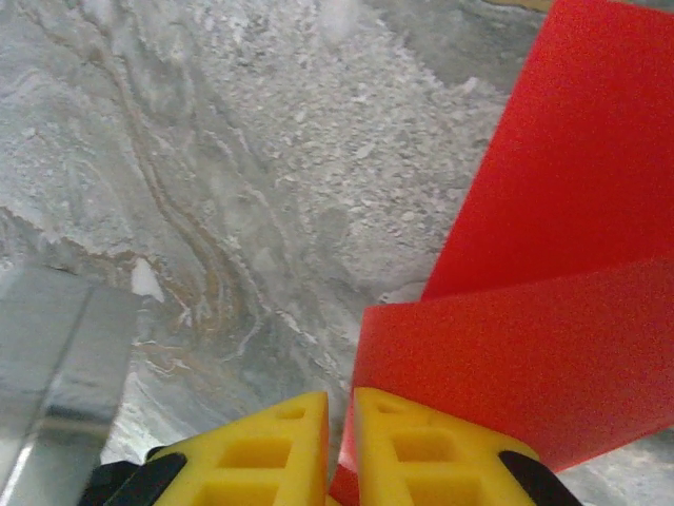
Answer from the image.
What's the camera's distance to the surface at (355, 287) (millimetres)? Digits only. 117
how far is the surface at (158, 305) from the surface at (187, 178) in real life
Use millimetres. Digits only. 58
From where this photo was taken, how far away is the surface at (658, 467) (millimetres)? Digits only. 85
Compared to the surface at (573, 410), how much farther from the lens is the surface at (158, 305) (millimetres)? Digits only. 102
